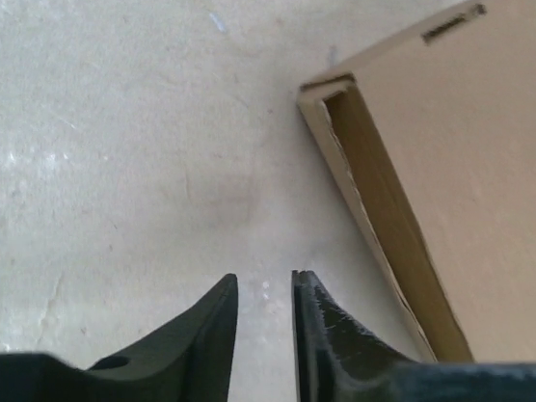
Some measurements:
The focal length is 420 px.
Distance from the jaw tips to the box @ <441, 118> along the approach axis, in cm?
About 4.6 cm along the axis.
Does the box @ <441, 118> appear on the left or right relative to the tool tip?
Right, as far as I can tell.
